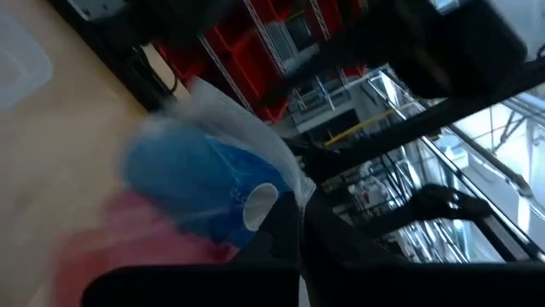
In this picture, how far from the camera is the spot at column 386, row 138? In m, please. Approximately 0.49 m.
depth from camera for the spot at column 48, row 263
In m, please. Approximately 0.21 m.
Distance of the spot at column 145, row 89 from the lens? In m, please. Approximately 0.41 m.
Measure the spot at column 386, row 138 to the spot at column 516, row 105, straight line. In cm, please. Approximately 345 cm.
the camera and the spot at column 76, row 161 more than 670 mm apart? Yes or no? No.
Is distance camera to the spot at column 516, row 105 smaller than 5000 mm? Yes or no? Yes.
